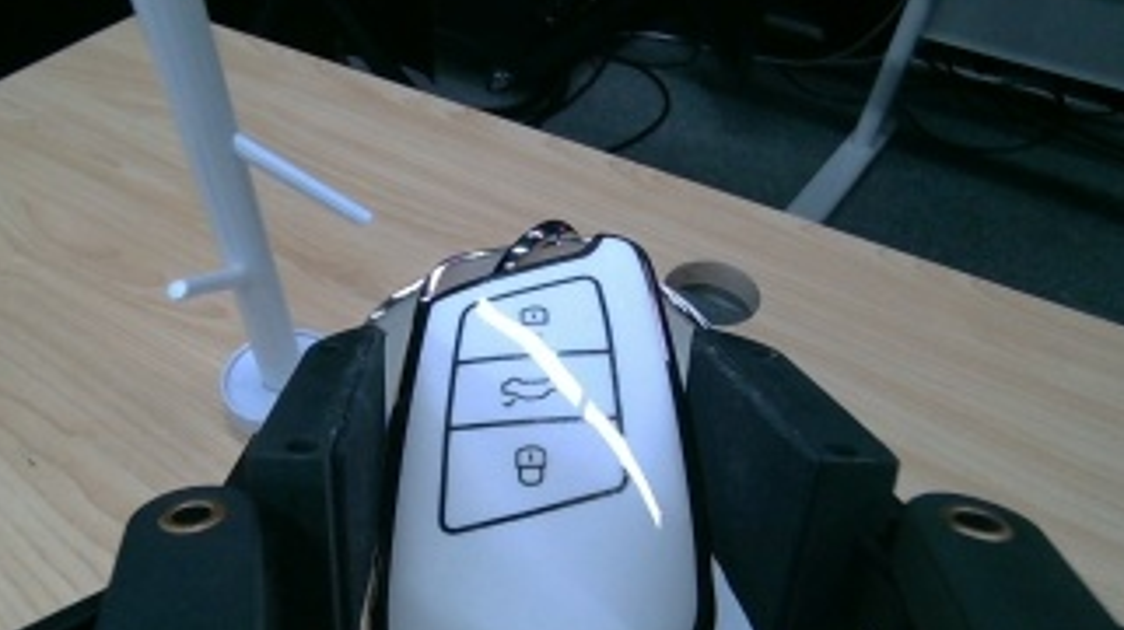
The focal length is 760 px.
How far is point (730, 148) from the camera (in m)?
1.617
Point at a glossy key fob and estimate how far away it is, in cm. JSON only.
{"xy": [544, 582], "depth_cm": 8.6}
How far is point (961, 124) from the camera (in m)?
1.645
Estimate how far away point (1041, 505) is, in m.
0.310
